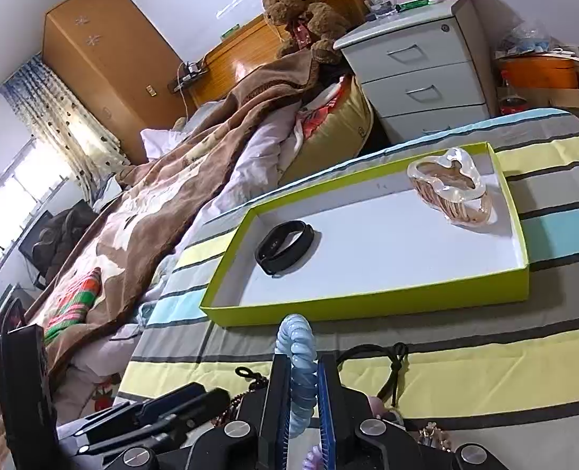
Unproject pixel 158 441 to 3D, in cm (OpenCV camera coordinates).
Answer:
(-6.8, 10.1, 13.0)

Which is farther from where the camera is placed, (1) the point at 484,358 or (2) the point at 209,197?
(2) the point at 209,197

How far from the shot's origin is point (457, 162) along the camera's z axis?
24.1 cm

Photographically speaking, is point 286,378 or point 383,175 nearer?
point 286,378

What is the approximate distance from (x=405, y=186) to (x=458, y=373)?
195 millimetres

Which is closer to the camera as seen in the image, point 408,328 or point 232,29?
point 408,328

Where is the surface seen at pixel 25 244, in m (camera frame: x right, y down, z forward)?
(-2.157, -0.026, 2.021)

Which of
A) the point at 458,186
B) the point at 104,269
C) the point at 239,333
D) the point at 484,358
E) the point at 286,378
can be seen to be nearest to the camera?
the point at 286,378

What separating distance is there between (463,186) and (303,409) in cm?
20.0

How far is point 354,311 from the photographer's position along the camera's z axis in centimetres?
22.2

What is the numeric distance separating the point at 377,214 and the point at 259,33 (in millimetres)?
1614

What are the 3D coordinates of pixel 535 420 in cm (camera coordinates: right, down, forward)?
(12.9, 9.1, 11.3)

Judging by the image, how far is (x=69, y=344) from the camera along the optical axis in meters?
0.57

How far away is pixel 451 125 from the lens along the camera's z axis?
0.91m

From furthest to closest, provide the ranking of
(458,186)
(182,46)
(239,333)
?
(182,46) → (239,333) → (458,186)

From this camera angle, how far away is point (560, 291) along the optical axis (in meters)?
0.15

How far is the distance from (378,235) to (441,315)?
105 millimetres

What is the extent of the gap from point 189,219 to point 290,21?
89.0cm

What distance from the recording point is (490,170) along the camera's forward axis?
10.15 inches

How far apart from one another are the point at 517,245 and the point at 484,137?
0.17 m

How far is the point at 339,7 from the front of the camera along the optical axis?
1093mm

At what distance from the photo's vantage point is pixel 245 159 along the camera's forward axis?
81.1 centimetres

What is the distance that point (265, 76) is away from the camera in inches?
44.11
